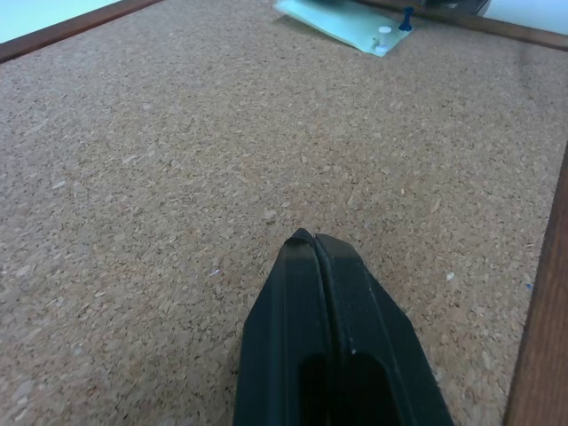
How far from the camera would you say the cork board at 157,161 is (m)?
0.132 m.

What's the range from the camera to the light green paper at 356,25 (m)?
0.213 m.

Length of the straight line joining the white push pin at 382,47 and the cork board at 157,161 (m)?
0.144 m.

